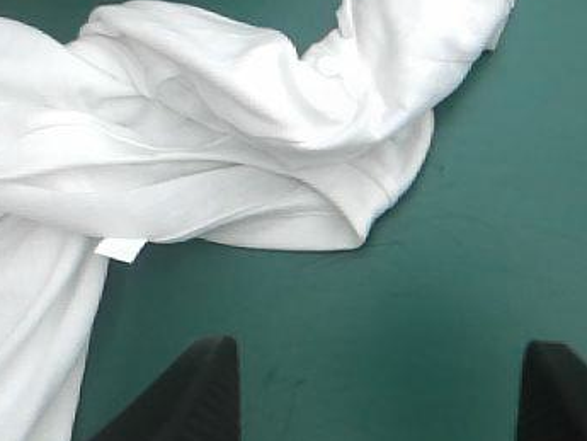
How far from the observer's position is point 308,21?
370mm

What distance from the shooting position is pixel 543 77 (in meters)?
0.350

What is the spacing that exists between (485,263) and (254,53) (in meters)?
0.128

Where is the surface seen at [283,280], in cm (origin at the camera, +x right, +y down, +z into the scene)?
(-0.4, 2.5, 35.8)

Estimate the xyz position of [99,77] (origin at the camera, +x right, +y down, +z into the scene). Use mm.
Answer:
(-83, -62, 371)

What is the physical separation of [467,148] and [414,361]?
0.092m

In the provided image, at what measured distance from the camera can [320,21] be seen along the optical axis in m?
0.368

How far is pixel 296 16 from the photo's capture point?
0.371 m

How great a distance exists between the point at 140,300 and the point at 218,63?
10.7 cm

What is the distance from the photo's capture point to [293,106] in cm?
33.1

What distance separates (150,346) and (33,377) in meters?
0.049

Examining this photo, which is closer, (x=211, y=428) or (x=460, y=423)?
(x=211, y=428)

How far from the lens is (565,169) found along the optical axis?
13.55 inches

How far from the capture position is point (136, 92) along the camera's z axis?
14.49 inches

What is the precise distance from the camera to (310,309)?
35.5cm

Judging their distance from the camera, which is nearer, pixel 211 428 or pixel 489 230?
pixel 211 428

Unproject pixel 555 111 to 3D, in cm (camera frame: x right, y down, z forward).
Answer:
(11.1, -4.6, 34.8)

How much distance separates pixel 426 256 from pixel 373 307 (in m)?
0.031

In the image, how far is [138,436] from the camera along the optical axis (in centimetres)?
9.3

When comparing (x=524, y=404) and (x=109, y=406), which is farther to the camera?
(x=109, y=406)

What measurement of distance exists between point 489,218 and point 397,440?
0.321 ft
